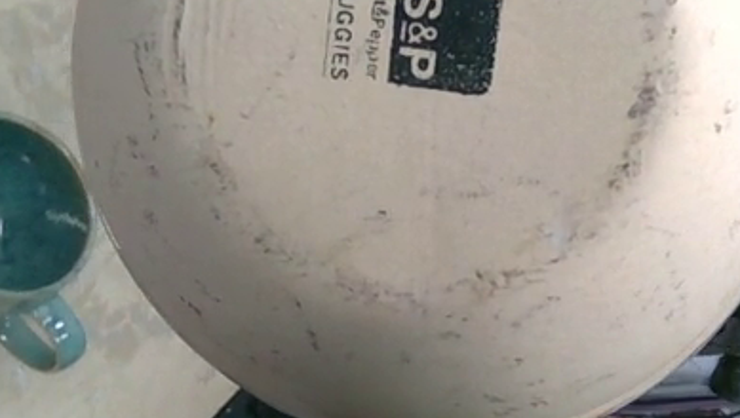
| camera range to the spot at <139, 44> | 3.4in. |
| distance the spot at <647, 266> to the spot at <474, 76> | 1.0in. |
| the spot at <56, 37> distance from lens | 22.1in. |
| viewer distance to the spot at <113, 386> | 21.4in. |
| straight-line distance the spot at <685, 253> to the spot at <139, 44> | 2.3in. |
| depth to the spot at <474, 76> | 3.1in. |
| the spot at <685, 253> depth value | 3.3in. |
| the spot at <288, 124> camera distance | 3.2in. |
